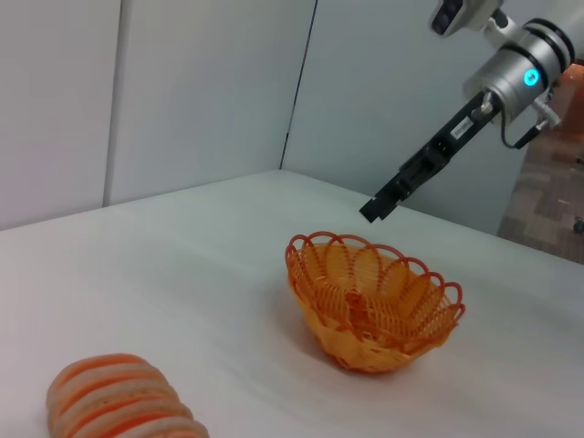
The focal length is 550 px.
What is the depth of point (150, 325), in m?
0.389
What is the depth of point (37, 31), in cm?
45.2
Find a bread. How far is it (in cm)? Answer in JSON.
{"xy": [119, 401], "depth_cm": 25.0}
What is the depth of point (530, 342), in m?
0.491
